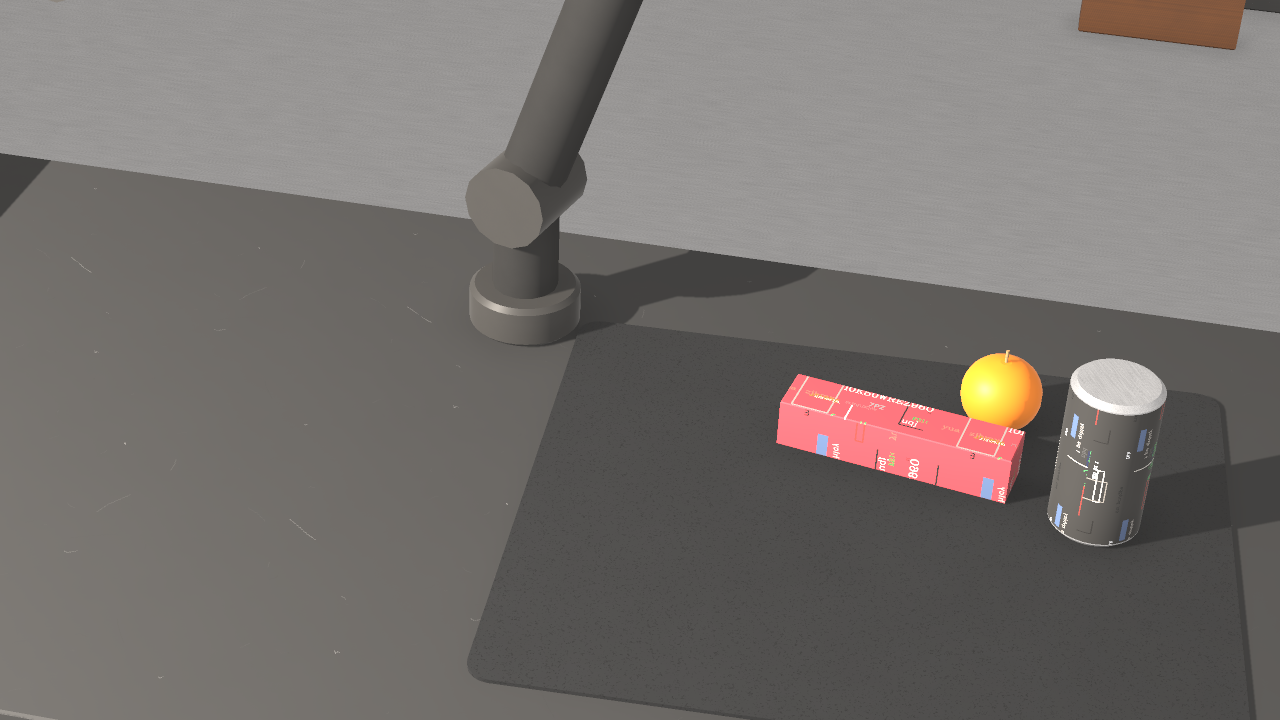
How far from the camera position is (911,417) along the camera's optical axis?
5.416ft

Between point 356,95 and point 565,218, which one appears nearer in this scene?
point 565,218

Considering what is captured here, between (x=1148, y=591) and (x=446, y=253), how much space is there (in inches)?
26.26

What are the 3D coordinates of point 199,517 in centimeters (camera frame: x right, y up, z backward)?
(-31.1, -11.1, -158.5)

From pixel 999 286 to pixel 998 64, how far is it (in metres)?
0.773

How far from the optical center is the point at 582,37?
63.96 inches

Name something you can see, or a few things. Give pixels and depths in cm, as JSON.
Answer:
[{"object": "can", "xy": [1106, 451], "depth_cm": 154.4}]

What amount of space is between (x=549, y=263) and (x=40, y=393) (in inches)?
15.82

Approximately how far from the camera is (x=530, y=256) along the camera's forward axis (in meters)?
1.755

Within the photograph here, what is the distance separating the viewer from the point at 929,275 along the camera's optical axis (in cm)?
344.6

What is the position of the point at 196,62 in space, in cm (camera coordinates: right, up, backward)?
(-77.9, 52.2, -394.4)

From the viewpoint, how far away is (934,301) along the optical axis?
1.864m

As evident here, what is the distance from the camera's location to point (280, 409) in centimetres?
169.8

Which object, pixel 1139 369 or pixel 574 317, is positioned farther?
pixel 574 317

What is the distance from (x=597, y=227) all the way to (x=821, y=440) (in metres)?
1.891

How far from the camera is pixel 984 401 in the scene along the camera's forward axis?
65.96 inches

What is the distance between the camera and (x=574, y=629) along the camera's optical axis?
1497 millimetres

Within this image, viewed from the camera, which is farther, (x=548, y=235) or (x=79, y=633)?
(x=548, y=235)
